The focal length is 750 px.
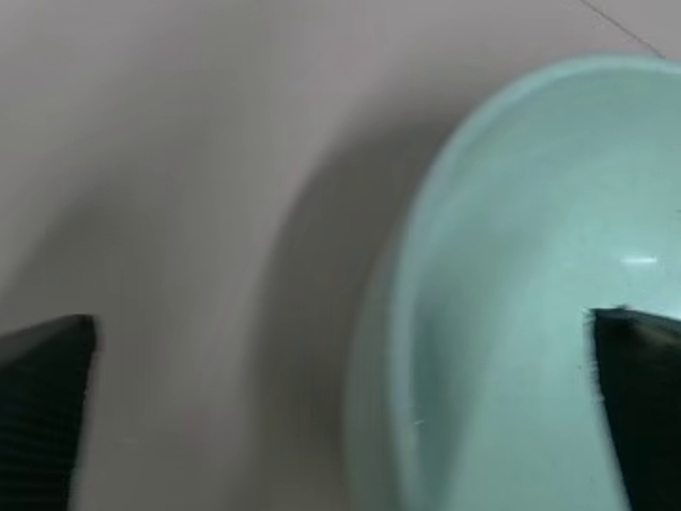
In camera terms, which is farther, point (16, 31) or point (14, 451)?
point (16, 31)

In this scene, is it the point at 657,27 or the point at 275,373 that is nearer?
the point at 275,373

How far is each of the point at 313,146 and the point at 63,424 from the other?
0.329 feet

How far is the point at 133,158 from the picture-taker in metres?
0.149

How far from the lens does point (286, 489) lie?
0.452 feet

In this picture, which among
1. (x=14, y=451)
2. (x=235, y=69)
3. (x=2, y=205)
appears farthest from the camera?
(x=235, y=69)

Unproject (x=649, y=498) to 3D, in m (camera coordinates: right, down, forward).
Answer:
(0.035, 0.028, 0.088)

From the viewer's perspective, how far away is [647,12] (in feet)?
0.850

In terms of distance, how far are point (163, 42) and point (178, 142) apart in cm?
2.5

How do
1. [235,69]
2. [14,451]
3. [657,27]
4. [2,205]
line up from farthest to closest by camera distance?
[657,27] → [235,69] → [2,205] → [14,451]

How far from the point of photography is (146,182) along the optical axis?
0.148 metres

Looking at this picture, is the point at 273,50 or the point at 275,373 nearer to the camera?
the point at 275,373

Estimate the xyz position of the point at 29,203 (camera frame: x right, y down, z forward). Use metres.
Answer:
(-0.058, -0.010, 0.136)

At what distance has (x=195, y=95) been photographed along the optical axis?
161 millimetres

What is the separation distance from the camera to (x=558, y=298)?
0.179 meters

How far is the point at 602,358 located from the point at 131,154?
0.097 metres

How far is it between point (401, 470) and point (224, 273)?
0.214 ft

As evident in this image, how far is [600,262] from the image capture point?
0.181 m

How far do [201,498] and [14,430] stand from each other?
0.065 metres

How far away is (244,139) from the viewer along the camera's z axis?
163 millimetres

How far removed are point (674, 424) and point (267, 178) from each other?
101mm

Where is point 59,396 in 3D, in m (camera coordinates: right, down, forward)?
(-0.032, 0.016, 0.084)

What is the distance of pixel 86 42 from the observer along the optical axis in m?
0.153
